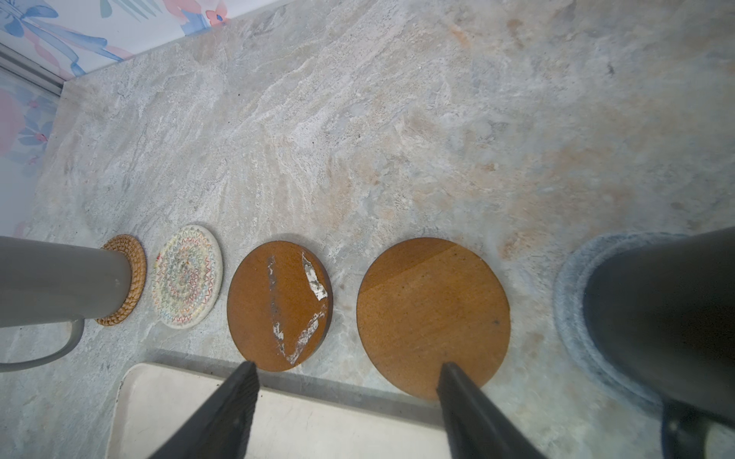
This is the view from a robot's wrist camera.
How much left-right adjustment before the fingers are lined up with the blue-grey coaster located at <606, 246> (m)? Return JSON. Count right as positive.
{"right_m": 0.171}
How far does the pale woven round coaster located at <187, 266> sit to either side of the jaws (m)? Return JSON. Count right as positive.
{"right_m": -0.175}
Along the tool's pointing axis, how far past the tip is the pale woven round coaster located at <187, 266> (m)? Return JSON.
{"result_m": 0.180}
